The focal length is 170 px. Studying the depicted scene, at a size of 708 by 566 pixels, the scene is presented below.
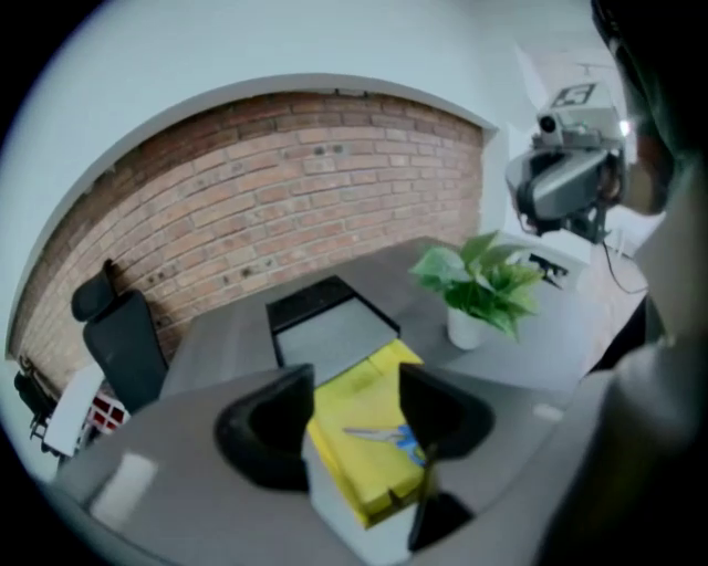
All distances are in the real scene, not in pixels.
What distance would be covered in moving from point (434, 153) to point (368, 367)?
966mm

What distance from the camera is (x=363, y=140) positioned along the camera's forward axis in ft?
1.737

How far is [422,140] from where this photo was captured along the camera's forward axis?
2.016 ft

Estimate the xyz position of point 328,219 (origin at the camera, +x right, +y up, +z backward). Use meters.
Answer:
(-0.108, 0.247, -0.617)

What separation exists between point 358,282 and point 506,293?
0.410m

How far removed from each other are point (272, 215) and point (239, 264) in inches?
8.70

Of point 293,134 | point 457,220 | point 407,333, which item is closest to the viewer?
point 407,333

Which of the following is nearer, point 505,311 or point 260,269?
point 505,311

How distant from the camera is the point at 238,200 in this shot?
17.92 inches

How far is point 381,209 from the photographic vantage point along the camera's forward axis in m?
0.691

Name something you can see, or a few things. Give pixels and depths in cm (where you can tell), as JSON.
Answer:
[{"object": "scissors", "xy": [387, 437], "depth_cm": 17.0}, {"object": "potted plant", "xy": [482, 289]}, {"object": "container", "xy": [326, 331], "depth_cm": 30.5}]

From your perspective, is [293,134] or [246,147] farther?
[293,134]

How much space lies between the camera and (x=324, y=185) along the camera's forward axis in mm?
555

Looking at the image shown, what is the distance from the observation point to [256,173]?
0.442 meters

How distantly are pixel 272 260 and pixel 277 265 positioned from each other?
2.8 cm

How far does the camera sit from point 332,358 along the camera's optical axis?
254mm

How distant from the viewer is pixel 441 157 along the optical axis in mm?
692

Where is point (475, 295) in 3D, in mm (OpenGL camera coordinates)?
(180, -19, -220)
